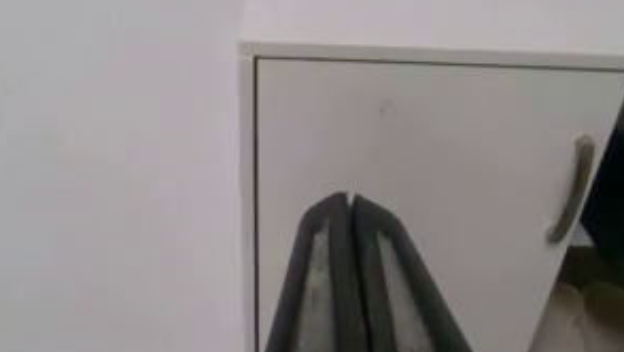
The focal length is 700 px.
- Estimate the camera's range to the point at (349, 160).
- 51.4 cm
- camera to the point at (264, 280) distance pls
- 57.7 cm
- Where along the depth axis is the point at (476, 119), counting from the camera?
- 50.1 cm
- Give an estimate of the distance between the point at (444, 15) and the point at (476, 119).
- 7.6 cm
